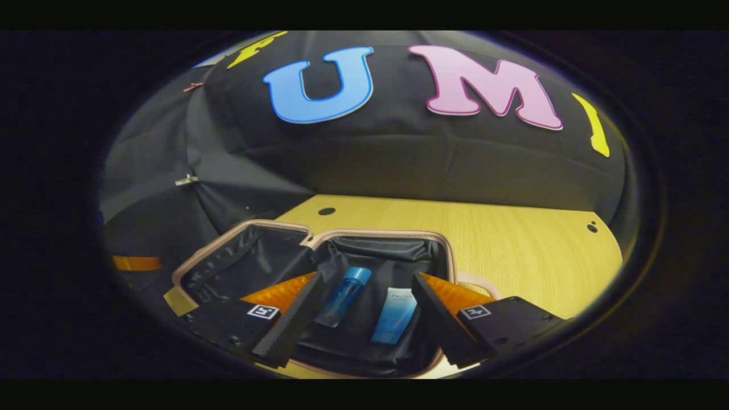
nearest pick (the pale blue tube at x=394, y=324, the slim blue bottle at x=343, y=296)	the pale blue tube
depth reading for the spot at x=340, y=179	56.6 centimeters
camera-nearest of the spot at x=399, y=144 and the spot at x=343, y=257	the spot at x=343, y=257
the spot at x=333, y=282 depth estimate	28.7 centimeters
the spot at x=394, y=103 range from camera	30.9 centimeters
viewer distance to the spot at x=330, y=217	50.1 centimeters
the spot at x=342, y=242 camera distance	32.3 centimeters
